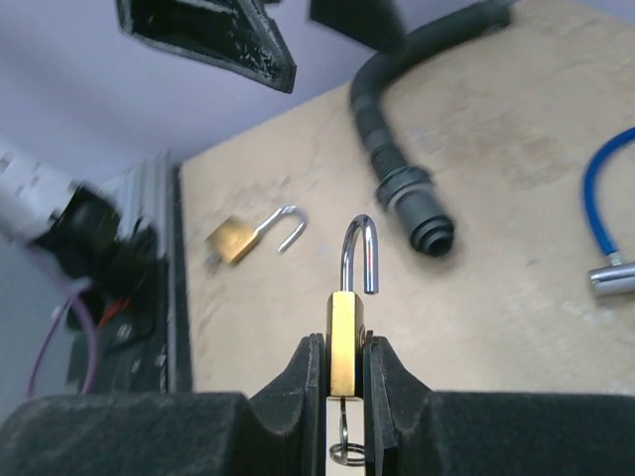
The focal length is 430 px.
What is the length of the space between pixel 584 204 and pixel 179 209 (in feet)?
1.832

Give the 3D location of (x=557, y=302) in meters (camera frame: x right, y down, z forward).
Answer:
(0.217, 0.059, 0.371)

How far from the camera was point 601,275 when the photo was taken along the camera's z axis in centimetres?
34.8

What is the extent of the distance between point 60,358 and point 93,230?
7.17 inches

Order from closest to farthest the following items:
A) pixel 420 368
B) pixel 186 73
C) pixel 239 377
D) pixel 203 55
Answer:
pixel 203 55
pixel 420 368
pixel 239 377
pixel 186 73

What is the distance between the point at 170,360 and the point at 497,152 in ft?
1.505

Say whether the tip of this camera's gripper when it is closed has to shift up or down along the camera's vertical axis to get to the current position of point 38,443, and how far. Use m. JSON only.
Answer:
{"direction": "up", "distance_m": 0.023}

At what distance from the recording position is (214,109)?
0.769m

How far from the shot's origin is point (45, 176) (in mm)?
482

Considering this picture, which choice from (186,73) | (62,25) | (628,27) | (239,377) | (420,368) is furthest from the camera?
(186,73)

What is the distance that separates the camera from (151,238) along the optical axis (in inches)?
25.61

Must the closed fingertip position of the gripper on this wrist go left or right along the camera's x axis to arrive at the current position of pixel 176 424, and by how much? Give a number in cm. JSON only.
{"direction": "left", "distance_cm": 2.0}

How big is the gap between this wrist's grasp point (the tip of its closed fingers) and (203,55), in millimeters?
143

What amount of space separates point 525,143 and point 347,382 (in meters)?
0.486

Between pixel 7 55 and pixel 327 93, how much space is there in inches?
18.55

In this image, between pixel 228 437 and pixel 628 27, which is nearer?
pixel 228 437

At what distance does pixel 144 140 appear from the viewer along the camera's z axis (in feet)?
2.573

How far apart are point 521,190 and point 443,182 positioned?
0.092 meters

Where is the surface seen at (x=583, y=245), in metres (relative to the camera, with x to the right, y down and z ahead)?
(0.257, 0.007, 0.394)

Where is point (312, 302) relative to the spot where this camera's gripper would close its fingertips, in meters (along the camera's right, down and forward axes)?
(-0.015, 0.034, 0.332)

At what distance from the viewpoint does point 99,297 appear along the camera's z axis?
0.588 meters

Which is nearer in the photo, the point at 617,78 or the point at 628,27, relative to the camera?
the point at 617,78

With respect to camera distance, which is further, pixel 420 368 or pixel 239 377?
pixel 239 377

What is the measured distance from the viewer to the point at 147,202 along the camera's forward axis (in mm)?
726

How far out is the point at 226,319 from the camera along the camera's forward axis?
510 millimetres

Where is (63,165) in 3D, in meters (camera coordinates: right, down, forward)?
(-0.441, -0.127, 0.783)

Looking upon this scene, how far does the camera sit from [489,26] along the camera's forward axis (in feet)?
2.209
